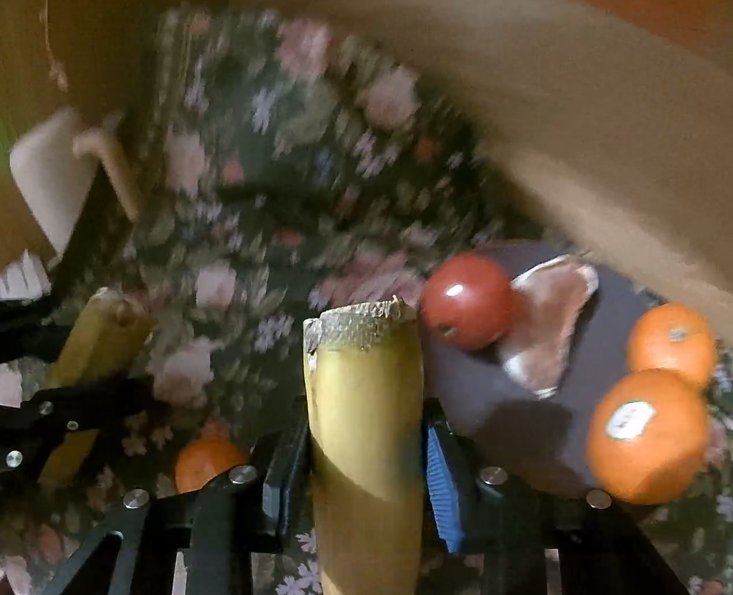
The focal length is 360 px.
### Camera-to-red apple seen at (467, 300) range?
6.2 inches

### How far does the spot at pixel (117, 165) lie from the point of view of this shot?
8.4 inches

### Which lies at the greater depth: the plate seen at (524, 436) or the spot at pixel (638, 271)?
The spot at pixel (638, 271)

